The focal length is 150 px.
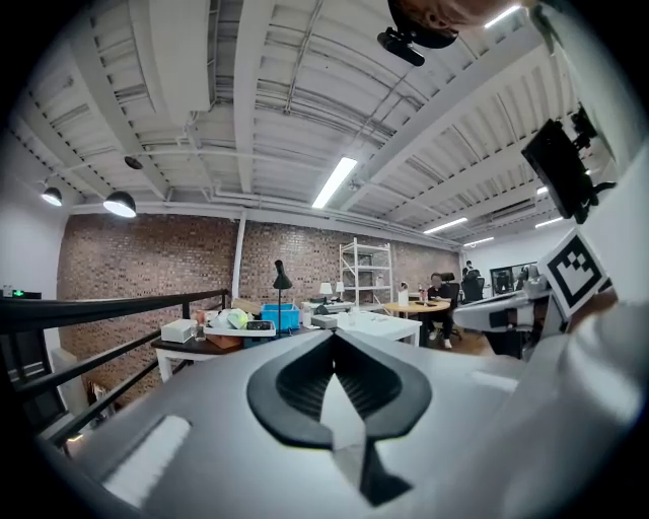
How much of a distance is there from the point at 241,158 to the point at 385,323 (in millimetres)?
2572

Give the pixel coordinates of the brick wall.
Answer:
(142,269)

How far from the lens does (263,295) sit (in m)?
2.723

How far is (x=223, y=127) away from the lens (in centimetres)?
137.9

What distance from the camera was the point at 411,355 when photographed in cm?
6.9

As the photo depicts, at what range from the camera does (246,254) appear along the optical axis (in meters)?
2.762

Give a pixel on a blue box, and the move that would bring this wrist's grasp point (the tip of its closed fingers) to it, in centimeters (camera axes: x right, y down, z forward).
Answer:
[288, 318], offset (-31.4, 43.0, 98.8)

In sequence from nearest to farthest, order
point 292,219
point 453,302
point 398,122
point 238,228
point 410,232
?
point 398,122, point 453,302, point 238,228, point 292,219, point 410,232

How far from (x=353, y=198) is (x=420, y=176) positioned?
53.83 inches

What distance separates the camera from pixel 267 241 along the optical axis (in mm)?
2965

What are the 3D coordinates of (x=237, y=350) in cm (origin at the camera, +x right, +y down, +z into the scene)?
(-47.3, 49.5, 65.5)

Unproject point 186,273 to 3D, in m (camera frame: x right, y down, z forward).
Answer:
(-2.638, 0.331, 2.228)

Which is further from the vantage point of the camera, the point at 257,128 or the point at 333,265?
the point at 333,265

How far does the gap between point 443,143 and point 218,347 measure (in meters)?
3.309

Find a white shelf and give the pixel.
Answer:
[366, 272]

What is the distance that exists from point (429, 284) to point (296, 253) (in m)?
4.449

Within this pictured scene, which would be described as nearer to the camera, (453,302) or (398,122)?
(398,122)

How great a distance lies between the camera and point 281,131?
5.363 ft

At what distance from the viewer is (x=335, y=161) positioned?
7.289 ft

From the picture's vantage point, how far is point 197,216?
8.128ft

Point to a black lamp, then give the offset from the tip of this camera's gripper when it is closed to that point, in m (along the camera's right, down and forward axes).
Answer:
(282, 276), offset (-0.309, 0.082, 0.857)
